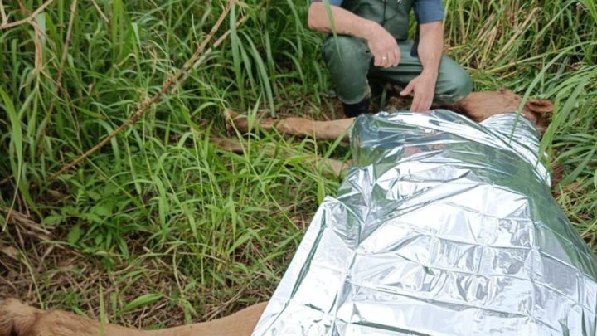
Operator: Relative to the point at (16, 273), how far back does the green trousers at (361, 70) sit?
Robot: 83 cm
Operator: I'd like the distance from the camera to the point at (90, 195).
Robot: 396 cm
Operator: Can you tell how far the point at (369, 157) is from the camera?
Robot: 391 cm
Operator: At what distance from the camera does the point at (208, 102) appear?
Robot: 439 cm
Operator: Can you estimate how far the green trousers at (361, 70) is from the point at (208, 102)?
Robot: 68 cm
